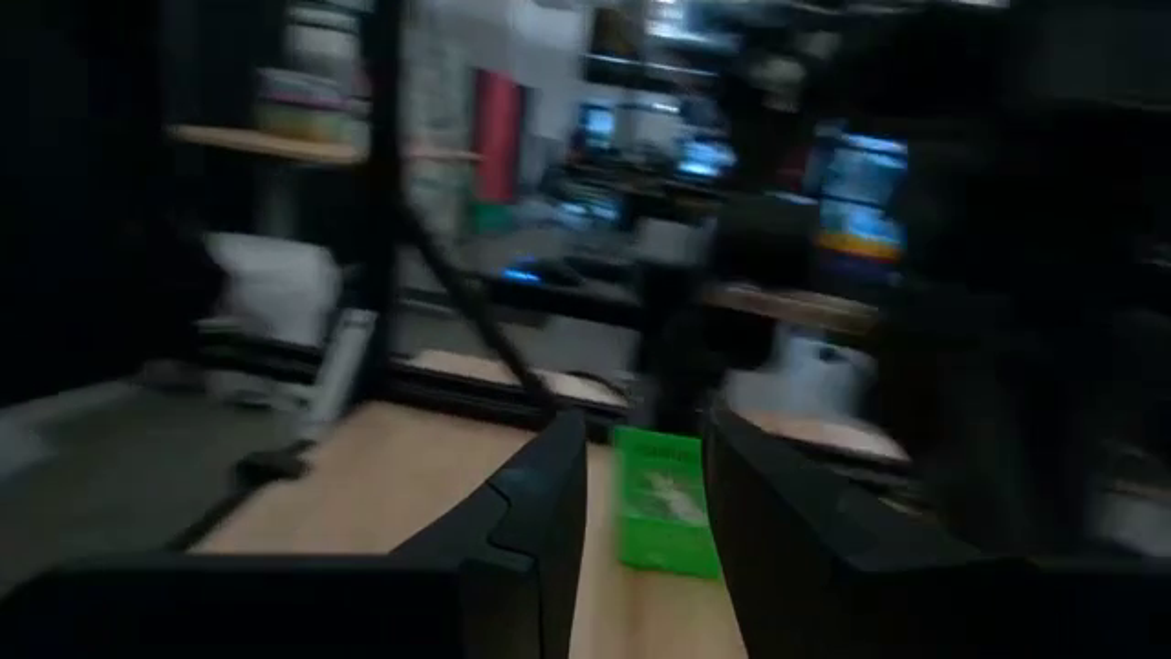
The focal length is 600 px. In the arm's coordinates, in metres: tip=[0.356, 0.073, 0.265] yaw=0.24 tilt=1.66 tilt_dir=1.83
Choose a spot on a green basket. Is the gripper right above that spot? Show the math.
Green basket: pixel (665, 531)
Going straight down, the gripper lands: below the image
Gap right in the image: about 0.086 m
Gap up in the image: about 0.315 m
Image right, in the arm's axes = (cos(yaw), sin(yaw)) = (cos(0.24), sin(0.24)) = (0.971, 0.238)
Image up, in the arm's axes = (-sin(yaw), cos(yaw)) = (-0.238, 0.971)
Move = gap right * image right + gap up * image up = 0.086 * (0.971, 0.238) + 0.315 * (-0.238, 0.971) = (0.009, 0.326) m
Target = tip + move = (0.356, 0.073) + (0.009, 0.326) = (0.365, 0.399) m
Length of the move = sqrt(0.009^2 + 0.326^2) = 0.326 m
Lined up (within 0.02 m)? 0.326 >= 0.02, so no
